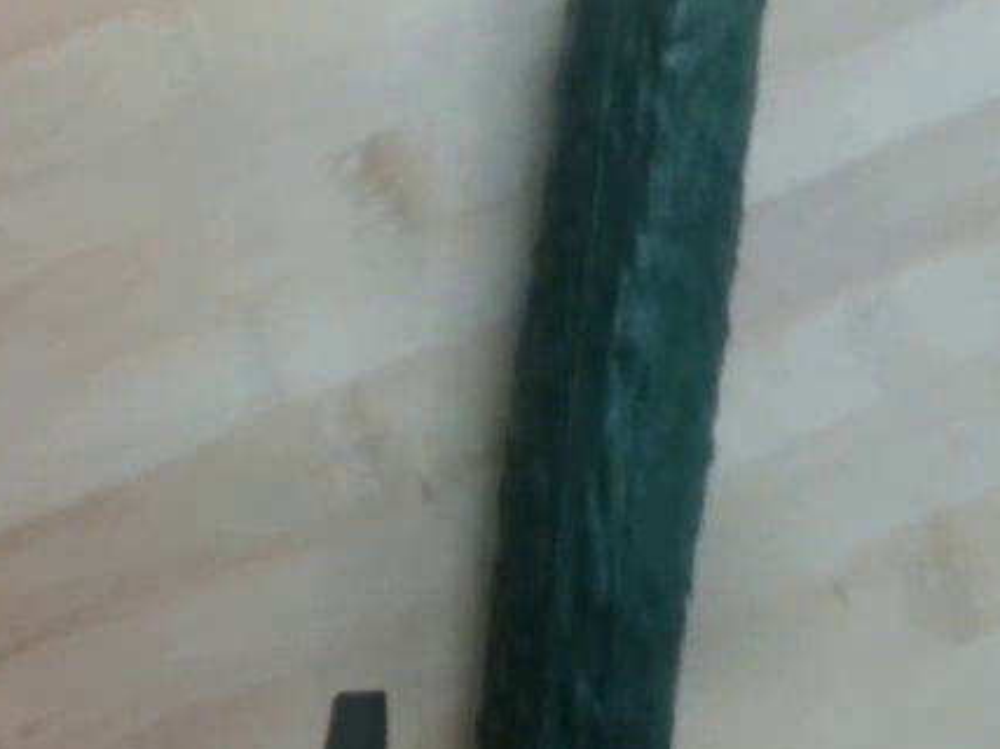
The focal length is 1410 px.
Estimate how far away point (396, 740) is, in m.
0.271
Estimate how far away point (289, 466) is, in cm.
28.4
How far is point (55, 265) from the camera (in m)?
0.294
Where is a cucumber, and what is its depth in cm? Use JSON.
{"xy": [638, 242], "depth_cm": 26.2}
